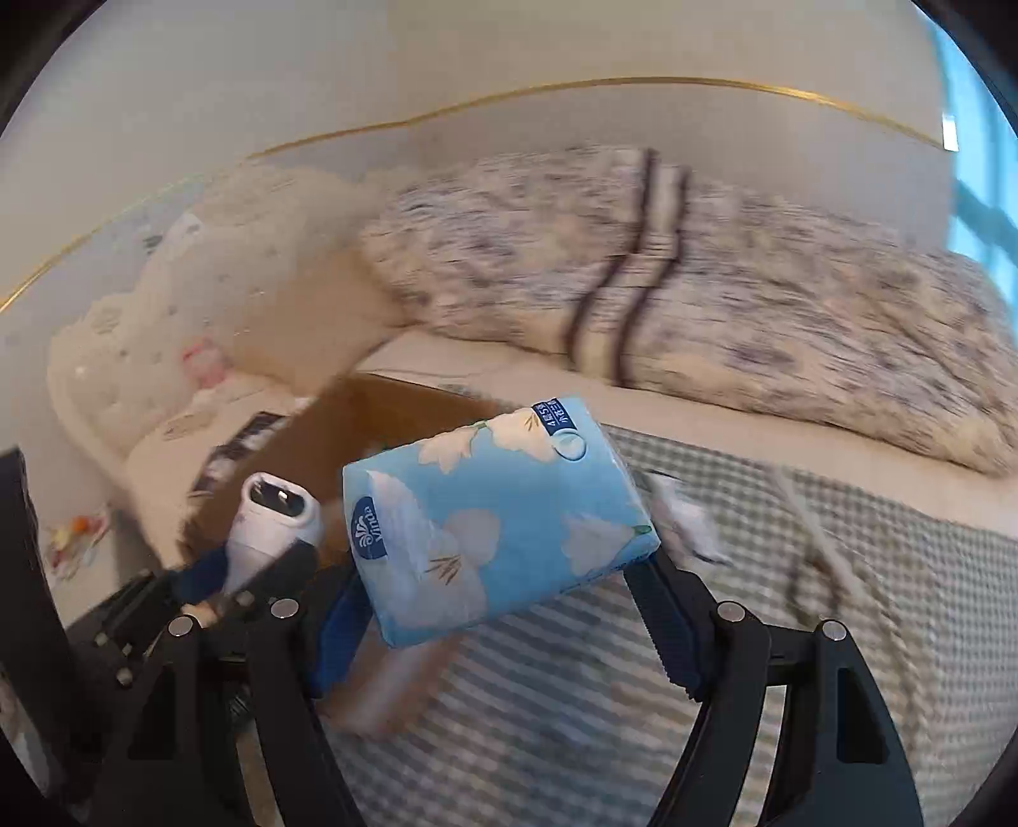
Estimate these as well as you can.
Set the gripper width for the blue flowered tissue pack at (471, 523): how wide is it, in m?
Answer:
0.048 meters.
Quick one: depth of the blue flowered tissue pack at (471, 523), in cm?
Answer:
9.0 centimeters.
